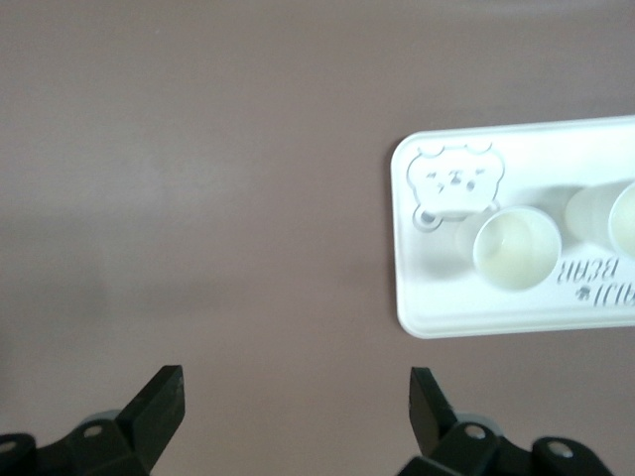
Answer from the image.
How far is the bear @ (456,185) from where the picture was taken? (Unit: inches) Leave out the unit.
16.1
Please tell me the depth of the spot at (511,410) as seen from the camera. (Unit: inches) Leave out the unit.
17.5
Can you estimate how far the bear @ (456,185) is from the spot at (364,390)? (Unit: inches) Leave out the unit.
10.0
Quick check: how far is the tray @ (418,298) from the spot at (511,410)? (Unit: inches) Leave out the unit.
7.0
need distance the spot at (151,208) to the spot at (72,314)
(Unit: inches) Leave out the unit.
6.3
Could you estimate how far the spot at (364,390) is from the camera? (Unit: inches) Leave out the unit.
17.6
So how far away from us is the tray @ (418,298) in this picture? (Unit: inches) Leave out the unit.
16.8
